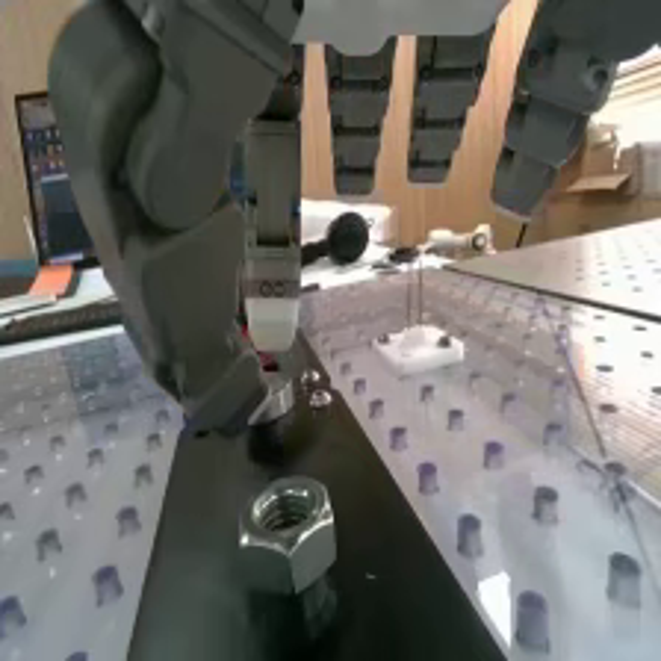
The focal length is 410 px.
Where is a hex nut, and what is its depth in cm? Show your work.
Location: (287, 532)
Opposite edges: (240, 537), (334, 537)
Size in the image = 334 - 240 = 94 px
Real size: about 1.8 cm
Depth = focal length * real size / size in the image = 410 * 1.8 / 94 = 7.9 cm
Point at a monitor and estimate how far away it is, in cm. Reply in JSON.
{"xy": [60, 234], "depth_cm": 95.7}
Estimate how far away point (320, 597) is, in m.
0.082
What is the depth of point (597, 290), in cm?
28.5
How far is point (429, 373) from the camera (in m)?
0.201
